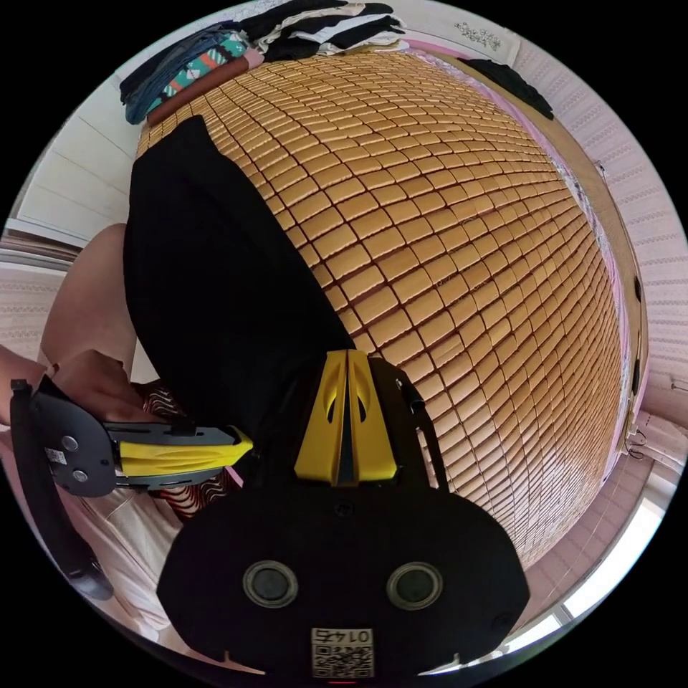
Prompt: Of the point at 390,461 and the point at 355,204, which one is farther from the camera?
Response: point at 355,204

Prompt: How far away from the viewer does the point at 486,276 sit? [inches]
Response: 7.4

Prompt: Can you tell how far the point at 496,369 is from the camera? [inches]
Response: 7.8

Prompt: What's the distance to the point at 450,229 from the camera position? [inches]
Response: 7.1

Prompt: What's the camera's distance to the point at 206,332? [inches]
Response: 6.6

Prompt: Give me the range from the camera to the point at 208,353. [inches]
Response: 6.7

